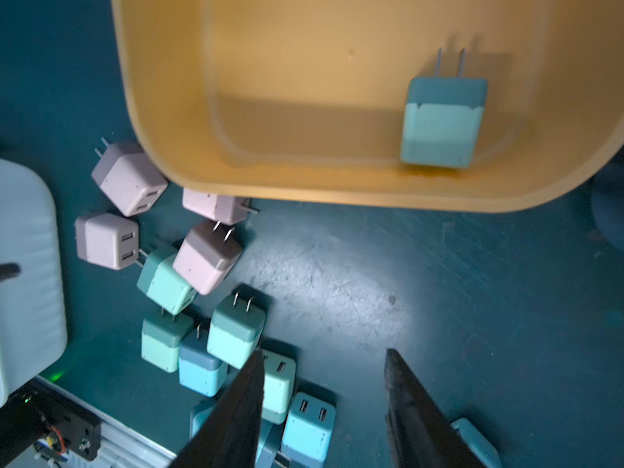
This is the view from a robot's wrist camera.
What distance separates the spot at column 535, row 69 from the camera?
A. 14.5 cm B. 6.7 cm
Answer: A
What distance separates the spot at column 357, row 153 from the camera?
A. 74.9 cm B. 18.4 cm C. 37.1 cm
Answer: B
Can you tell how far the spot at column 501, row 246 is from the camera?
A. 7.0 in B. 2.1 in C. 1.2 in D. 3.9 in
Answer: A
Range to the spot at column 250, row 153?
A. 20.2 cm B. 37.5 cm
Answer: A
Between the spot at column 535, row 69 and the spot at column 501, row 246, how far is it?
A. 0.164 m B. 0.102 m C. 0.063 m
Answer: B
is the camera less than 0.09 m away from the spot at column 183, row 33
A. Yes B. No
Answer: B
